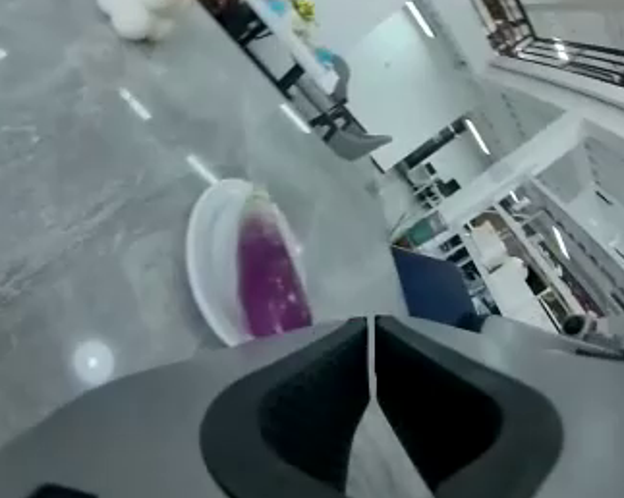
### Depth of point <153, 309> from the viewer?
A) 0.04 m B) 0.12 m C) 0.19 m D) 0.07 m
C)

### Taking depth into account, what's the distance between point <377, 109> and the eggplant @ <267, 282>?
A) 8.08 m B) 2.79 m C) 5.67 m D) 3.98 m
C)

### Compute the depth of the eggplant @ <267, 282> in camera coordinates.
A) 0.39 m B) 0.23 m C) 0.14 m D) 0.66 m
B)

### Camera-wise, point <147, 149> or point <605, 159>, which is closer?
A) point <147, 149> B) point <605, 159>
A)

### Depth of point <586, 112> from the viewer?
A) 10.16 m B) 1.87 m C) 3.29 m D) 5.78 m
B)

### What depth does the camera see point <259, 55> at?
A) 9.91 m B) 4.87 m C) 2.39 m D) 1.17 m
C)

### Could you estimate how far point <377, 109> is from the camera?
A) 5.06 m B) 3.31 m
A)

